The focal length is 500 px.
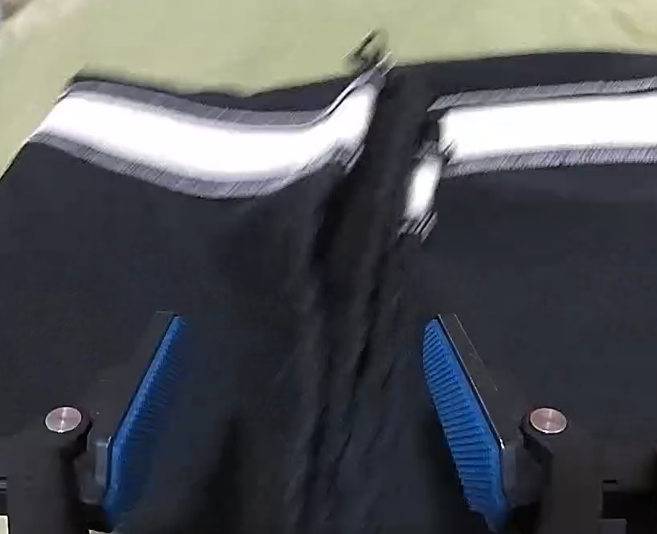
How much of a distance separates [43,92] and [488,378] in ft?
1.47

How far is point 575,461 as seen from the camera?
7.0 cm

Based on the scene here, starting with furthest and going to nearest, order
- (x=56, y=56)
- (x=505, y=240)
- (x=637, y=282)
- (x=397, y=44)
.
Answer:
(x=56, y=56), (x=397, y=44), (x=505, y=240), (x=637, y=282)

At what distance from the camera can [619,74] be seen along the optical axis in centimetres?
20.8

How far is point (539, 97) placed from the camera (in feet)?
0.72

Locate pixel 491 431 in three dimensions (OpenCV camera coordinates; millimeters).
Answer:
(29, 30, 81)

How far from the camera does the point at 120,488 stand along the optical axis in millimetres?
69

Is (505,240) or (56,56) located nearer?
(505,240)

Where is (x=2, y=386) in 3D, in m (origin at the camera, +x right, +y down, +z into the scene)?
(-0.141, 0.058, 0.181)

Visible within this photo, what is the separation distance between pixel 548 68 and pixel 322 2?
0.22 m

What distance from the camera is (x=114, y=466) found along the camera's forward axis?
7.0cm

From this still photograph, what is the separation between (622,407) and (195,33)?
40.0 cm

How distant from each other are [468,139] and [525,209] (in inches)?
1.84

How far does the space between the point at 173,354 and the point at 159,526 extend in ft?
0.30

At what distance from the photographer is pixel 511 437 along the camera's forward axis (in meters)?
0.08

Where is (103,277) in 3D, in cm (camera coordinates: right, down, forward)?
(-10.2, 0.7, 21.1)

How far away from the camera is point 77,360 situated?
7.40 inches

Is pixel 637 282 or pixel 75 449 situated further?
pixel 637 282

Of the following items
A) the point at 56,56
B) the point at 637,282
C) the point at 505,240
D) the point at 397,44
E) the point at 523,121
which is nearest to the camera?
the point at 637,282

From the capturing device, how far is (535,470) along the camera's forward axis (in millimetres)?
73

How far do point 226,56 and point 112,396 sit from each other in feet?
1.04

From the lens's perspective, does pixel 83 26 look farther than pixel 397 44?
Yes

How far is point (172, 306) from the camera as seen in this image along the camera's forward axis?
0.654 feet
